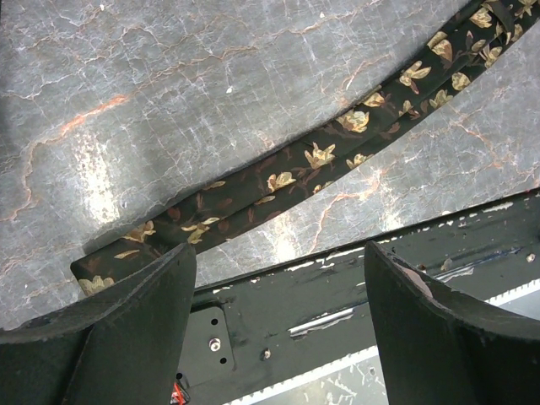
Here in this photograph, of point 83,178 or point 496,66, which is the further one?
point 496,66

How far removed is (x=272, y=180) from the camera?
1.029ft

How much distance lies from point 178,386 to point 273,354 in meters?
0.091

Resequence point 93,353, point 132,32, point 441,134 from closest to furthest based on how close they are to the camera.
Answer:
point 93,353 → point 132,32 → point 441,134

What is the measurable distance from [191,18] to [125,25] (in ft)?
0.160

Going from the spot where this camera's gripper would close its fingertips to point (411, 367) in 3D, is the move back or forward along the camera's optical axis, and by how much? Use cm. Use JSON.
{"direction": "back", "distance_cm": 5.7}

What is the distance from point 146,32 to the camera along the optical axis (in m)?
0.277

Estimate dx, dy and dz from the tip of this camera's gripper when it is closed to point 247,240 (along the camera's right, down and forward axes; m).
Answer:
(-0.023, 0.016, 0.182)

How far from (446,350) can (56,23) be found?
307 mm

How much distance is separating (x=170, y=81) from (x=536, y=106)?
40.6cm

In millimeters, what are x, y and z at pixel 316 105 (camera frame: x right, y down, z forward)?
(42, -88, 327)

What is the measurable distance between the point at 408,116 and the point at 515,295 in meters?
0.287

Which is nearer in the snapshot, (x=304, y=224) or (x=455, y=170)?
(x=304, y=224)

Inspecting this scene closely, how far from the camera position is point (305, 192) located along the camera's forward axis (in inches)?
12.87

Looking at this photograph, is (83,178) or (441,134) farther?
(441,134)

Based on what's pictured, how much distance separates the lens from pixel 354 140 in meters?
0.330

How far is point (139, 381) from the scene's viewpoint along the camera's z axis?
0.090 meters

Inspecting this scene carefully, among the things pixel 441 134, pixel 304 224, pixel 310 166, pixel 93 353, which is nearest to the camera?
pixel 93 353

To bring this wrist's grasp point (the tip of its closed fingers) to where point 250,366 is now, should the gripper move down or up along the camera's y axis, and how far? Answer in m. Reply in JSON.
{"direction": "down", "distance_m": 0.138}

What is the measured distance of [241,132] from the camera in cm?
31.2

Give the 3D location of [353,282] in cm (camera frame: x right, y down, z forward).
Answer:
(8.6, 8.2, 37.2)

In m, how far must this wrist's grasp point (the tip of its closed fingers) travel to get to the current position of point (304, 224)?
0.197

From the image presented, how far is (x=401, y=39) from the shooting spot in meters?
0.341

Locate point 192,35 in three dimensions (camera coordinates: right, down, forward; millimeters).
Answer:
(-60, -131, 287)

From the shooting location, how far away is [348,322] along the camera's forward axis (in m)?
0.374

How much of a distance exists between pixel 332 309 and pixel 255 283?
89mm

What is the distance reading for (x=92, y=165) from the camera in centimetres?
28.2
